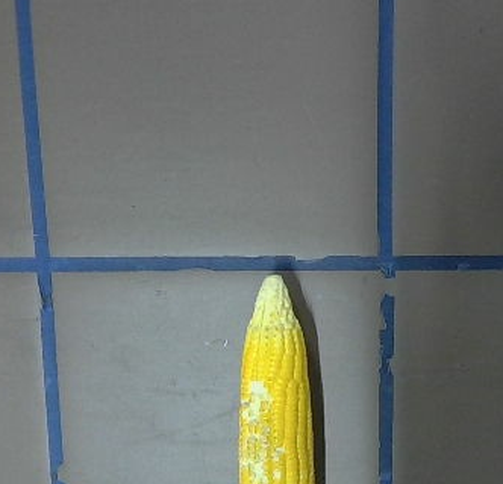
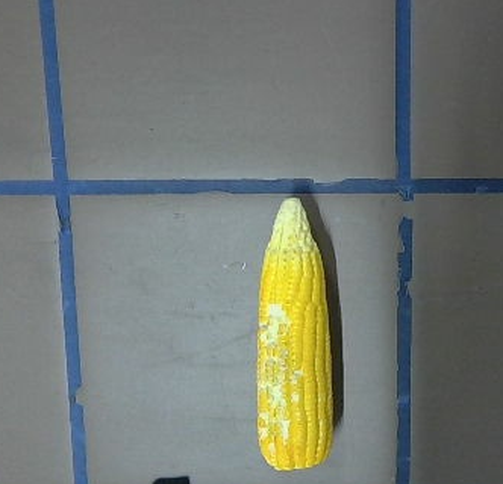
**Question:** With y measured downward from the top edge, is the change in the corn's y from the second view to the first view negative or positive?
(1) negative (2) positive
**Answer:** (2) positive

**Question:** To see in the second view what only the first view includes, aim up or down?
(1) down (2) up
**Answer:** (2) up

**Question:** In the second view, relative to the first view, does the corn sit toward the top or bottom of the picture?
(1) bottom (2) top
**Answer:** (2) top

